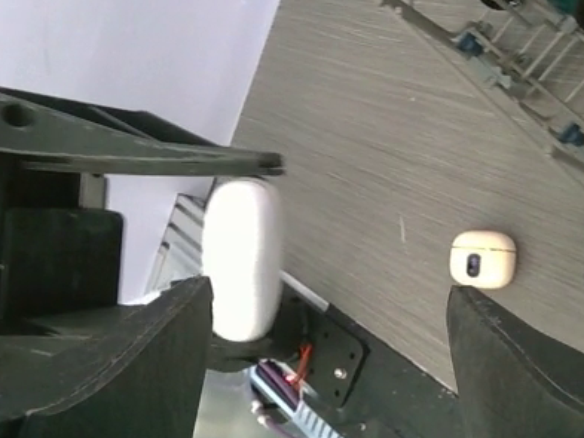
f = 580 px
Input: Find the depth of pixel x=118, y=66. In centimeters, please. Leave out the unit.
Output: 72.0
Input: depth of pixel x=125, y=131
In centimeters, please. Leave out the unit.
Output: 20.5
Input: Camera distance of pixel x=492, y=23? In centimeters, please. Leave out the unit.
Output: 46.3
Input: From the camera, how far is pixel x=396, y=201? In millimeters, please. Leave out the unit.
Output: 540
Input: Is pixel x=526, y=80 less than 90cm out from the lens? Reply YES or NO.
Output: YES
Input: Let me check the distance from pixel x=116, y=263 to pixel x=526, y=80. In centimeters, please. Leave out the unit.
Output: 32.3
